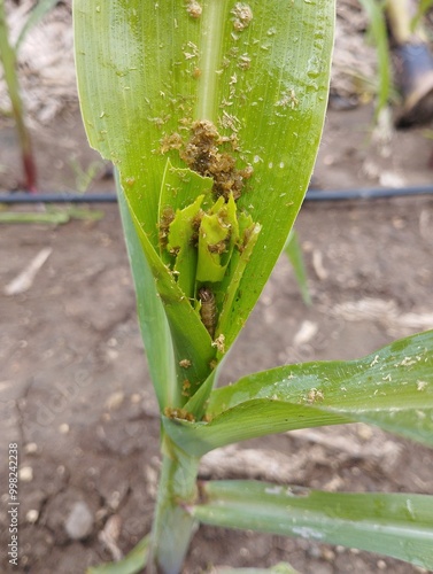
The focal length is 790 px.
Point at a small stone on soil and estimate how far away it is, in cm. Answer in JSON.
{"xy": [79, 521], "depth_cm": 45.2}
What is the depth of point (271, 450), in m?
0.510
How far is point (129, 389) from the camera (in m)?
0.530
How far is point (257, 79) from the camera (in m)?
0.330
